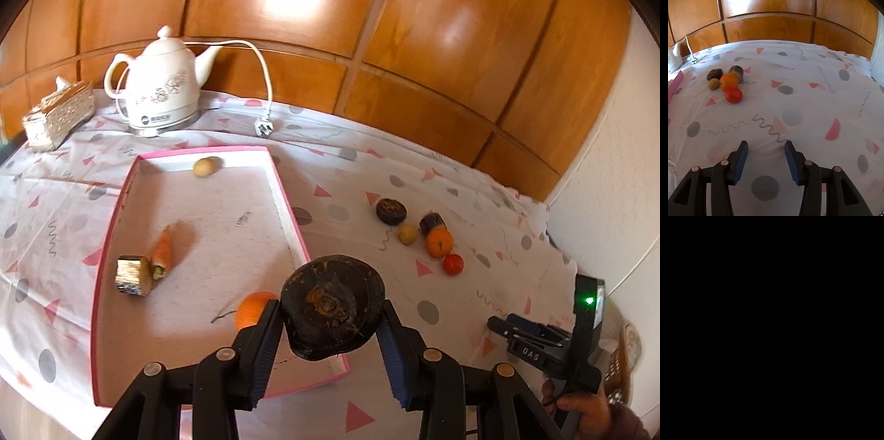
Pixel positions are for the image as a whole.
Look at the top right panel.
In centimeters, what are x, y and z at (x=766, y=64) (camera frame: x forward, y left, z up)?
(26.4, 2.3, 12.1)

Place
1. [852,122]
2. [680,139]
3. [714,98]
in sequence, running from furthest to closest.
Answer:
[714,98] > [852,122] > [680,139]

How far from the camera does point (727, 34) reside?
34.3 centimetres

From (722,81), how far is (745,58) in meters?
0.156

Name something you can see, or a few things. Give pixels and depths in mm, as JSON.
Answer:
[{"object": "red tomato", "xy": [733, 95], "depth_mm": 161}, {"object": "patterned tablecloth", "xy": [801, 99], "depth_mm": 180}, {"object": "green-yellow fruit", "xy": [714, 83], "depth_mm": 190}, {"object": "dark fruit", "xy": [714, 73], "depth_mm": 208}]

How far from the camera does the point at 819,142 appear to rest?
5.02 inches

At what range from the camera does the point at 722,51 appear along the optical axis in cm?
34.7

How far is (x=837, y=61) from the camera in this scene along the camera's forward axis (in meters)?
0.283

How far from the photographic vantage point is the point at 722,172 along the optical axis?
0.185 feet

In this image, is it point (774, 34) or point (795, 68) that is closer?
point (795, 68)

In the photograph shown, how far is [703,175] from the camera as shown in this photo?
0.051m

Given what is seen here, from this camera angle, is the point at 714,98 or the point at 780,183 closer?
the point at 780,183

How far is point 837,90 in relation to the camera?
20.1 centimetres

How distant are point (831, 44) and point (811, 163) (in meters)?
0.506

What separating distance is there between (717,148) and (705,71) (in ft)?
0.894

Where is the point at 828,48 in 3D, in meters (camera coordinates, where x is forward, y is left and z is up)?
(0.376, -0.254, 0.285)

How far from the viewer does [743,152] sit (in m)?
0.092
